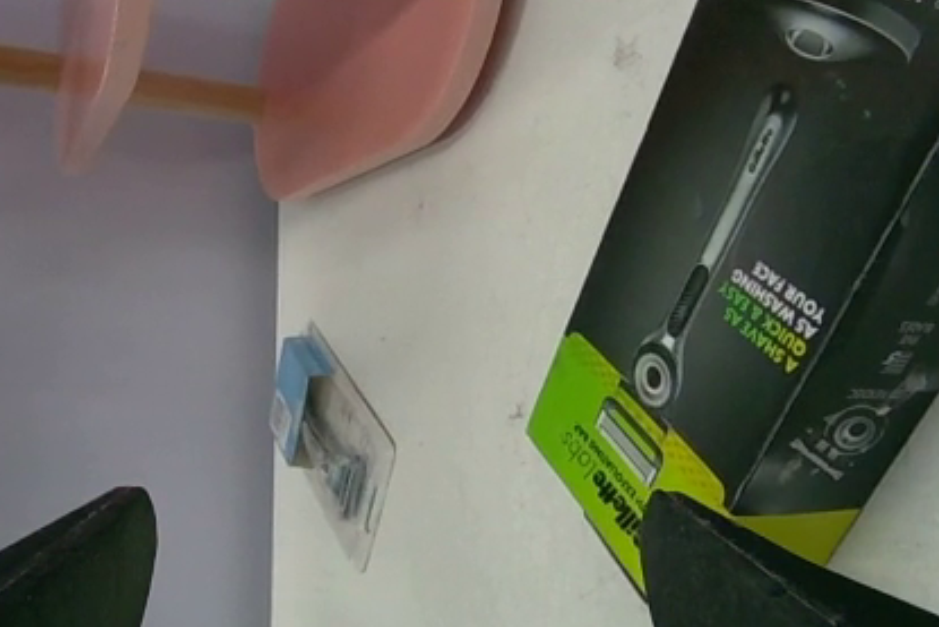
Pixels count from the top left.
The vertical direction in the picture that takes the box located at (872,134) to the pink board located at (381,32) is up.
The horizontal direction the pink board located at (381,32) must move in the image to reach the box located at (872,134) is right.
